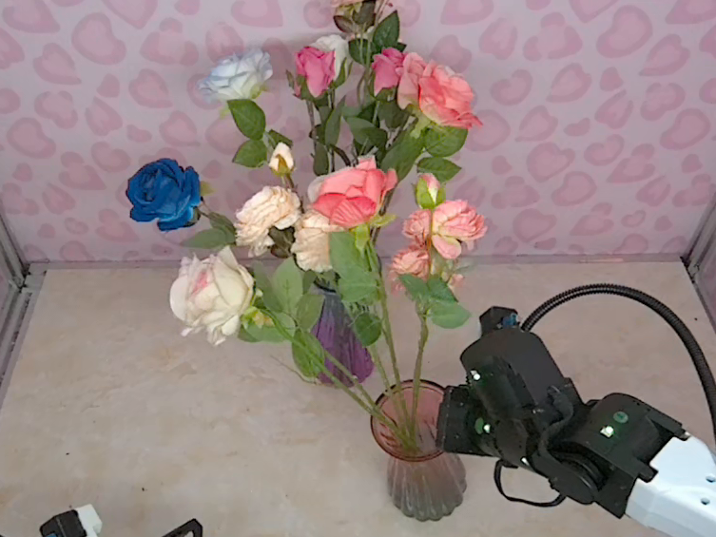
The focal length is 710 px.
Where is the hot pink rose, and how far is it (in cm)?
(385, 67), 82.8 cm
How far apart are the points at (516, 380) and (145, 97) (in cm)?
71.7
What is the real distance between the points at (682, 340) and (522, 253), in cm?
66.5
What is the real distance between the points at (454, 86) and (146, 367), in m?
0.626
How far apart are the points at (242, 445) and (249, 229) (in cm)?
42.0
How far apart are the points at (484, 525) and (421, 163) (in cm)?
47.0
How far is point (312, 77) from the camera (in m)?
0.826
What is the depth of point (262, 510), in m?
0.949
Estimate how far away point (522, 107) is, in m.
1.048
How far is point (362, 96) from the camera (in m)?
0.883
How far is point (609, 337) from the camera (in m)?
1.130
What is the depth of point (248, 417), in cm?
104.2
